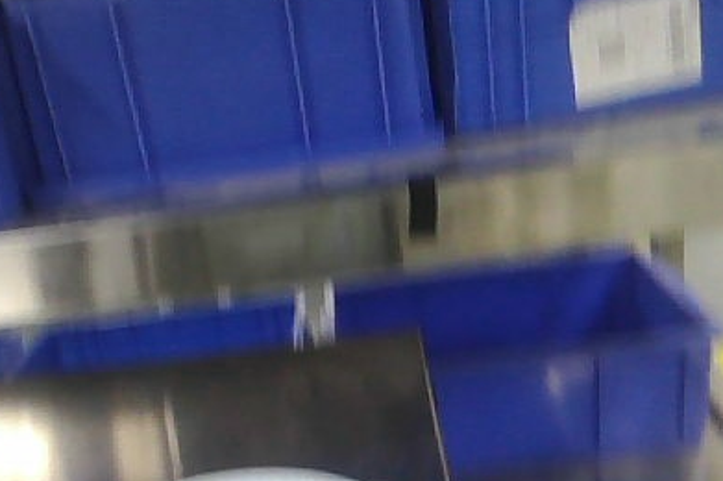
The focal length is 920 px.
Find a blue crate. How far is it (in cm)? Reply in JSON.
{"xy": [174, 80], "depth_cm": 74.5}
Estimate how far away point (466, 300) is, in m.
1.325
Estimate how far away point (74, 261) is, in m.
0.600
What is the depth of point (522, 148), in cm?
64.5
